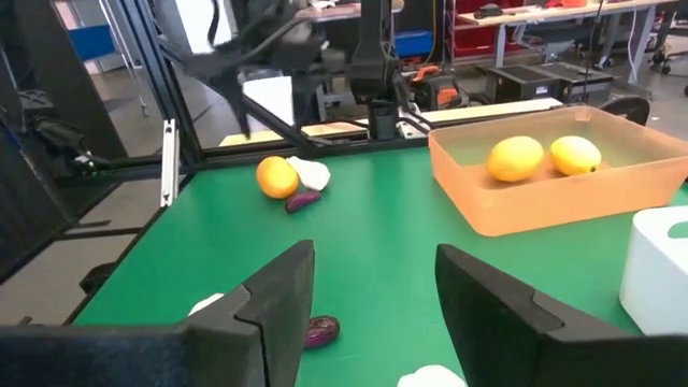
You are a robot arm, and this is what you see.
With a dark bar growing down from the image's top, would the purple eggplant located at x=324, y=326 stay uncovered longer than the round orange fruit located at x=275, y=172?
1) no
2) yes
2)
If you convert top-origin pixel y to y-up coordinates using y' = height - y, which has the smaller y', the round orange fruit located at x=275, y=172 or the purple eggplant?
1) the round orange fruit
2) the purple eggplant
2)
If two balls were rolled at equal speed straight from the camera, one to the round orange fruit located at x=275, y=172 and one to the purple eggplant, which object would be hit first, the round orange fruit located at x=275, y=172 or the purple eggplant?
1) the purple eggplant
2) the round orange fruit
1)
